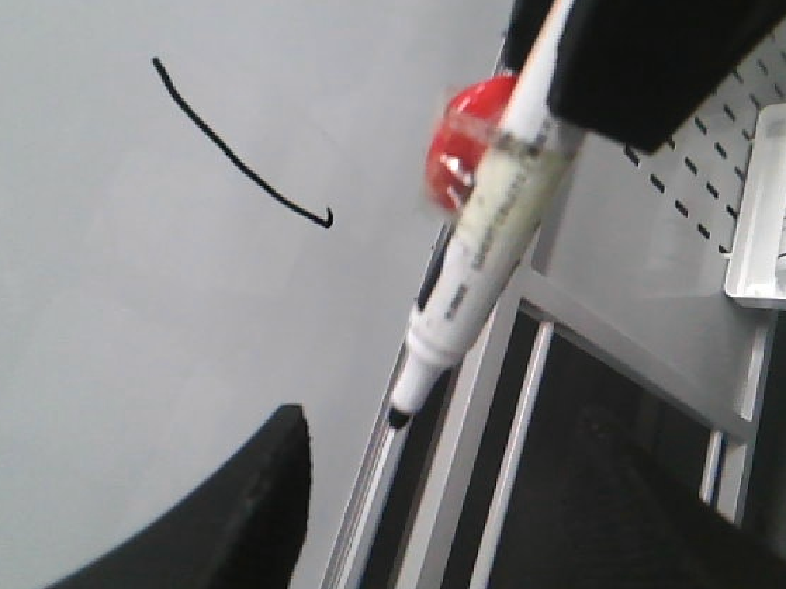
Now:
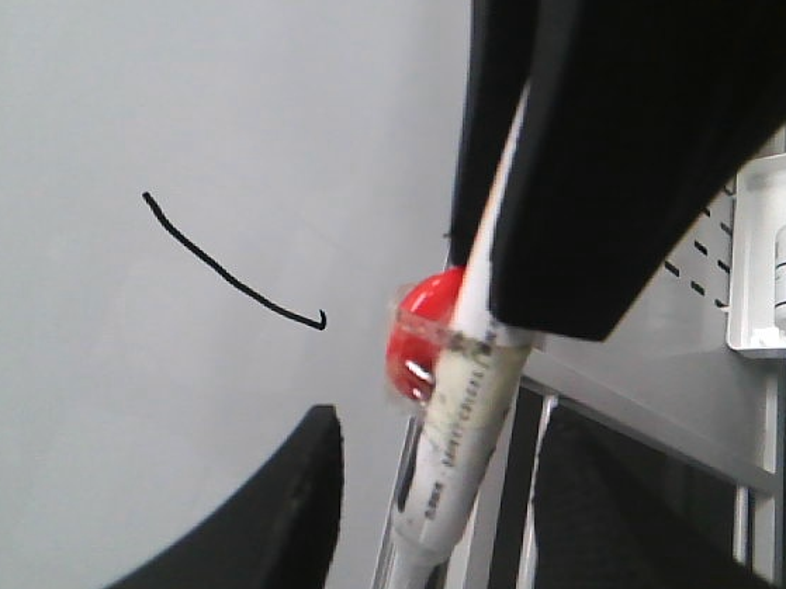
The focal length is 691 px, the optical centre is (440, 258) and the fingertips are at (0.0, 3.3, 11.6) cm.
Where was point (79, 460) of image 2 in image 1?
[67, 341]
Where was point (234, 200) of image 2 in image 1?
[247, 80]
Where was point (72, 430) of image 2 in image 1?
[62, 310]
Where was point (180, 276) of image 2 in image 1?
[186, 154]
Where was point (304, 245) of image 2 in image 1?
[316, 138]
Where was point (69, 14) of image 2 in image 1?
out of view
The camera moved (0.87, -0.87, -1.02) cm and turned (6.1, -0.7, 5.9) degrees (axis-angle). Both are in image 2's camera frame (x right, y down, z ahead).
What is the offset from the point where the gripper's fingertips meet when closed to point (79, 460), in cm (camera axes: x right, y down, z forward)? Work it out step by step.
In image 1: (67, 341)
Lens distortion: small
Corrected for the turn = (67, 341) rotated by (-6.1, 0.7, -5.9) degrees = (84, 454)
Parallax in y = 454 − 460 = -6 px, too small to triangulate
Estimated depth ≈ 25.7 cm
Right of the camera ≈ -13.3 cm
Down from the camera ≈ 7.4 cm
Offset = (right, down, depth) − fingertips = (-13.3, 7.4, 25.7) − (0.0, 3.3, 11.6) = (-13.3, 4.1, 14.1) cm
Between the fingers? no
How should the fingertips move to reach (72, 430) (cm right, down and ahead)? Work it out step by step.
In image 1: (62, 310)
Lens distortion: small, but the shift is too small to rely on once the turn is undone
Estimated depth ≈ 25.7 cm
Right of the camera ≈ -13.5 cm
Down from the camera ≈ 6.3 cm
Offset = (right, down, depth) − fingertips = (-13.5, 6.3, 25.7) − (0.0, 3.3, 11.6) = (-13.5, 3.0, 14.1) cm
Between the fingers? no
